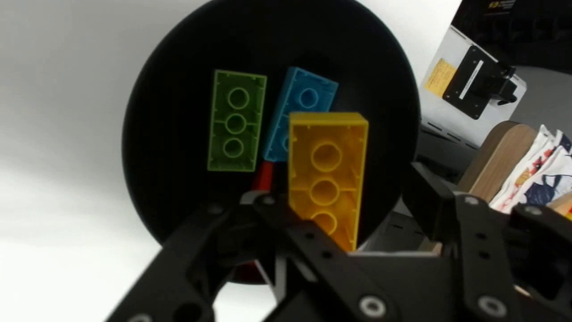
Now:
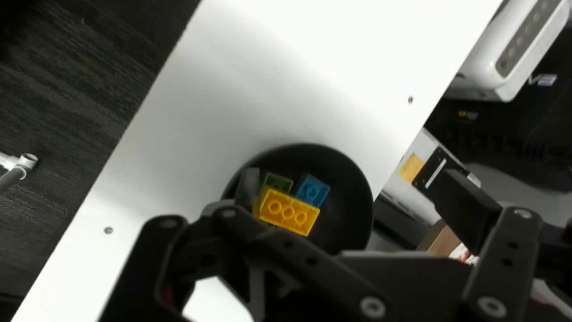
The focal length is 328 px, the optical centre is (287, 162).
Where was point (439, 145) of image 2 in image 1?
[472, 43]
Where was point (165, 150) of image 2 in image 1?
[33, 60]
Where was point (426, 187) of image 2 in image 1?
[461, 98]
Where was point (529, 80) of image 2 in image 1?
out of view
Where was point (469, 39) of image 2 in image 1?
out of view
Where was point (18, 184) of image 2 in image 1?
out of view
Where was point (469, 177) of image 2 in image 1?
[513, 80]
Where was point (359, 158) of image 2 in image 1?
hidden
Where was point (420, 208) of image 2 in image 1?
[455, 126]
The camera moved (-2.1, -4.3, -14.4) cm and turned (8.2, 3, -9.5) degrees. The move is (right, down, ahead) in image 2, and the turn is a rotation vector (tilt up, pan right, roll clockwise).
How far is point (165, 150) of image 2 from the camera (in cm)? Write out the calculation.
In image 1: (33, 60)
Lens distortion: small
Without the rotation = (33, 60) rotated by (-8.2, -3, 9.5) degrees = (33, 65)
Shift in x = 33 − 165 = -132 px
Pixels from centre = 33 − 287 = -254 px
Depth = (focal length × move right − pixels from centre × move ahead) ÷ shift = (328 × (-2.1) − (-254) × (-14.4)) ÷ (-132) = (-688.8 − 3657.6) ÷ (-132) = -4346.4 ÷ (-132) = 32.9 cm
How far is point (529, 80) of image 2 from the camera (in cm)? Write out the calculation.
In image 1: out of view, so can't triangulate
Estimated depth ≈ 103.5 cm
